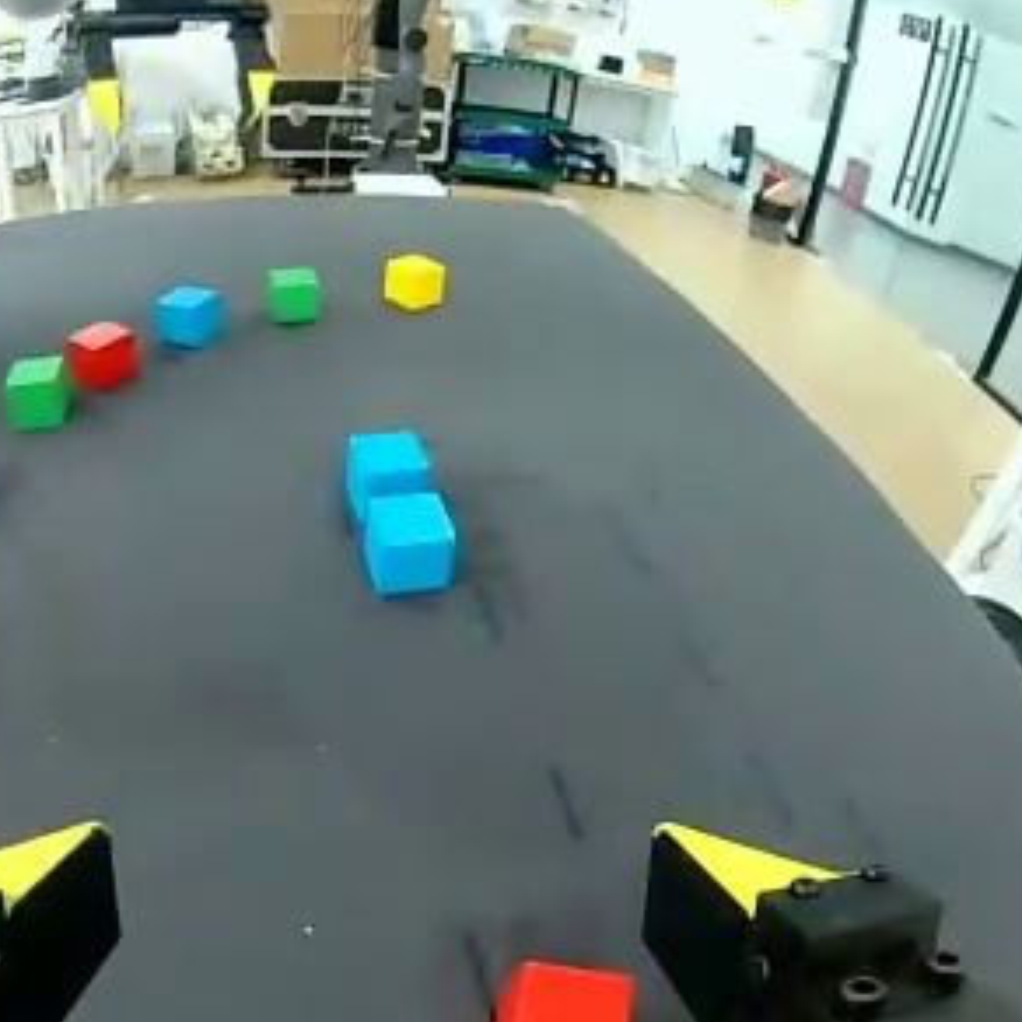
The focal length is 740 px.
If the picture were gradually cropped from its left side, which of the green cube located at [40, 393] or the blue cube located at [411, 530] would survive longer?
The blue cube.
If you nudge a selection box from the blue cube located at [411, 530] to the green cube located at [40, 393] on this image using arrow keys, do you press left or right?
Left.
